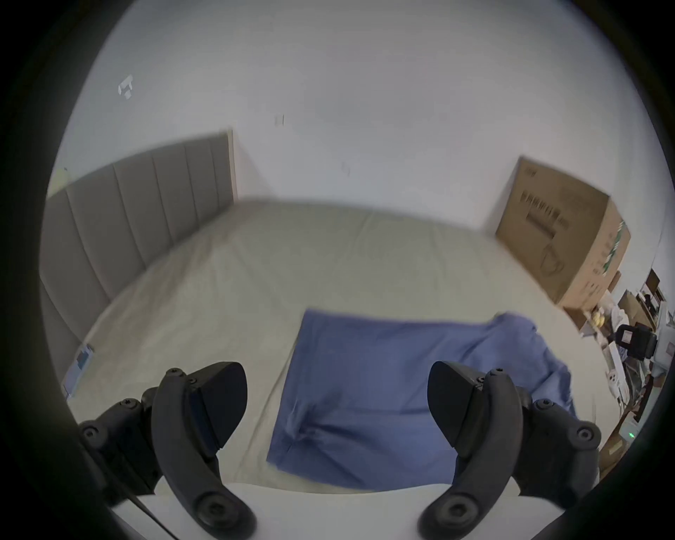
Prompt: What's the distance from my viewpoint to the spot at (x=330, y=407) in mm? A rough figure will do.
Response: 250 millimetres.

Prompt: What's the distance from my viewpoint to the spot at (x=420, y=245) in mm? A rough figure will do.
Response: 665 millimetres.

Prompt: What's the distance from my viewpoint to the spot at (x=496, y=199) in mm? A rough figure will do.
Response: 828 millimetres.

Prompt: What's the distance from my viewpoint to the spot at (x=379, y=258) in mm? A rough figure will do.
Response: 571 millimetres.

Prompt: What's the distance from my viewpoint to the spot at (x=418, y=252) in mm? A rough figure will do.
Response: 623 millimetres.

